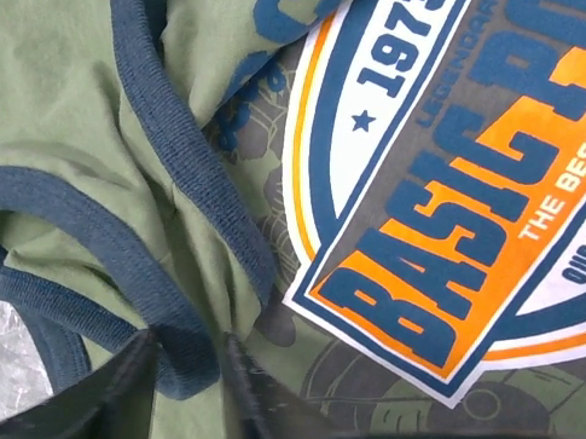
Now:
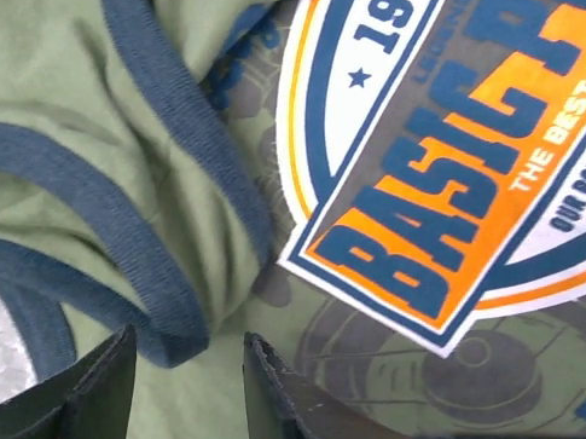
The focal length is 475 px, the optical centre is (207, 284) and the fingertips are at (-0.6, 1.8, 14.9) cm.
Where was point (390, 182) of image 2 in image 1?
[395, 225]
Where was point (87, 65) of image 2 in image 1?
[103, 109]
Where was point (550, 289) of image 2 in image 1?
[564, 343]
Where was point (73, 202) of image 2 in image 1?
[89, 244]
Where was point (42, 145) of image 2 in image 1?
[62, 190]
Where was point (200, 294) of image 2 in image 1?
[211, 331]
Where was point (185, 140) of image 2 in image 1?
[186, 185]
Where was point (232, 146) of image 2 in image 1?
[233, 190]
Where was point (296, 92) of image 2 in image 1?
[301, 134]
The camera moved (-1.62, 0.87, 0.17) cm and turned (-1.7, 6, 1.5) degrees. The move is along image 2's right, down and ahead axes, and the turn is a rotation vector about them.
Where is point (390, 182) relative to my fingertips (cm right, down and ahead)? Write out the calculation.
In image 1: (395, 225)
Lens distortion: small
With the camera's turn undone = (395, 225) rotated by (1.7, -6, -1.5) degrees = (338, 209)
Disparity in x = 338 - 390 = -52 px
Pixels from centre = 338 - 207 = 131 px
Depth = (focal length * move right - pixels from centre * move ahead) / disparity = (475 * (-1.62) - 131 * 0.17) / (-52) = (-769.5 - 22.27) / (-52) = -791.77 / (-52) = 15.2 cm
Right of the camera = (x - centre x) * depth / focal length = (390 - 207) * 15.2 / 475 = 5.9 cm
Down from the camera = (y - centre y) * depth / focal length = (182 - 284) * 15.2 / 475 = -3.3 cm
From the fingertips = (right, down, depth) - fingertips = (5.9, -3.3, 15.2) - (-0.6, 1.8, 14.9) = (6.5, -5.1, 0.3) cm
Between the fingers? no
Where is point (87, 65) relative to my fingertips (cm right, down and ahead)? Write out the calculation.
In image 1: (103, 109)
Lens distortion: small
With the camera's turn undone = (103, 109) rotated by (1.7, -6, -1.5) degrees = (43, 91)
Disparity in x = 43 - 87 = -44 px
Pixels from centre = 43 - 207 = -164 px
Depth = (focal length * move right - pixels from centre * move ahead) / disparity = (475 * (-1.62) - (-164) * 0.17) / (-44) = (-769.5 - (-27.88)) / (-44) = -741.62 / (-44) = 16.9 cm
Right of the camera = (x - centre x) * depth / focal length = (87 - 207) * 16.9 / 475 = -4.3 cm
Down from the camera = (y - centre y) * depth / focal length = (65 - 284) * 16.9 / 475 = -7.8 cm
From the fingertips = (right, down, depth) - fingertips = (-4.3, -7.8, 16.9) - (-0.6, 1.8, 14.9) = (-3.7, -9.6, 2.0) cm
Between the fingers? no
